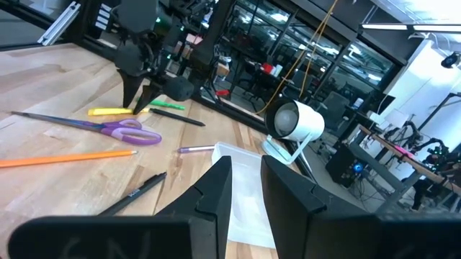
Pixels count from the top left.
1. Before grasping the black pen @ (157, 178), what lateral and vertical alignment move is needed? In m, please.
About 0.117 m to the left and 0.132 m down.
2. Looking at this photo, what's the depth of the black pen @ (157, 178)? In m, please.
0.340 m, roughly.
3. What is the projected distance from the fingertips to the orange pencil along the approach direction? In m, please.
0.201 m ahead.
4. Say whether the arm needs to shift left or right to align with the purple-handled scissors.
The purple-handled scissors? left.
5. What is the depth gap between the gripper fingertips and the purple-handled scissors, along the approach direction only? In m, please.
It's 0.278 m.
